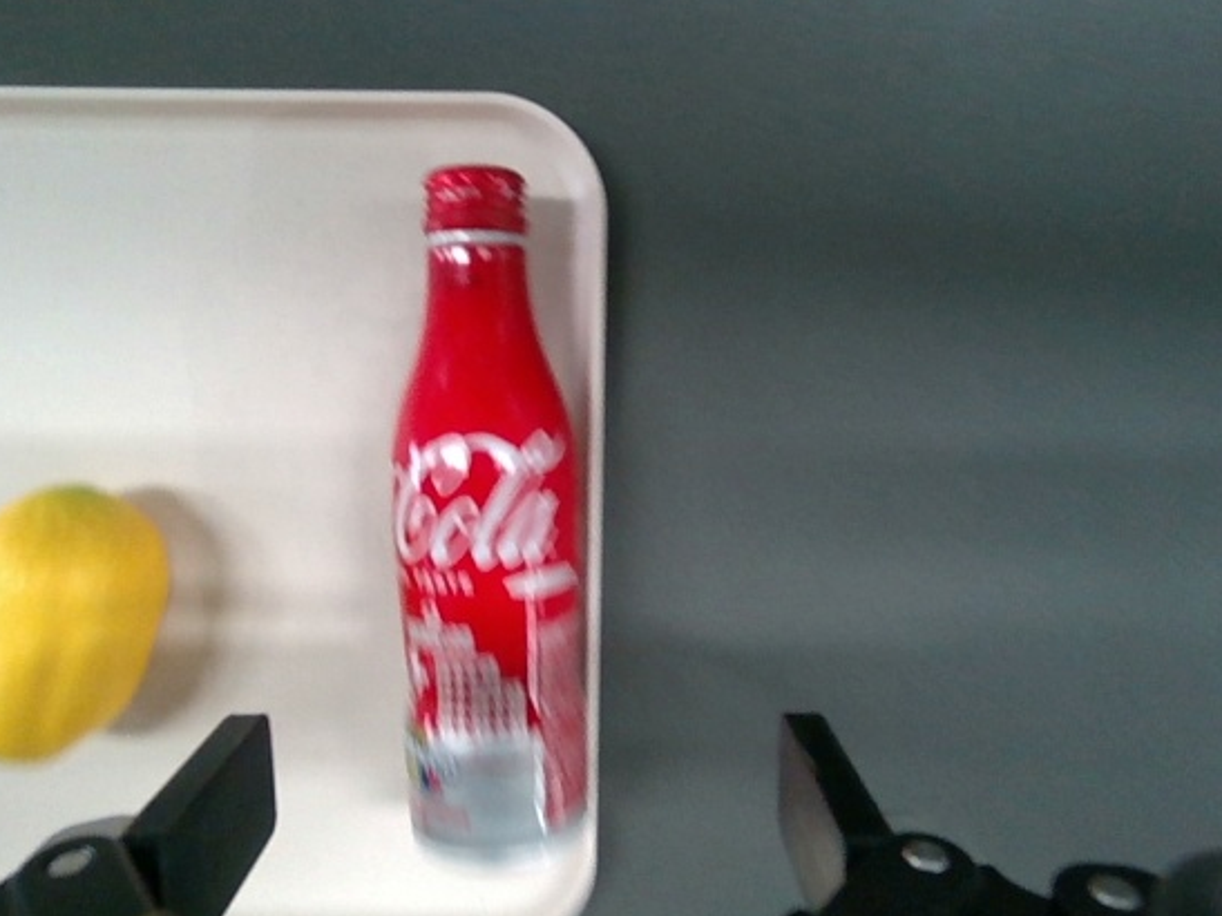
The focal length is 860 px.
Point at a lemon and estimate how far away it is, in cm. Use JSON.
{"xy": [54, 615], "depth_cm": 23.4}
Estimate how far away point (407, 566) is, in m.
0.24
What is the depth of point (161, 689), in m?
0.28
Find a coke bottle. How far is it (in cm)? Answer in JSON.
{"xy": [485, 512], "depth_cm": 22.7}
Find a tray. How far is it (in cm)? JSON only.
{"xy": [179, 300], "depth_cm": 27.1}
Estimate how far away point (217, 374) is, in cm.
27.3
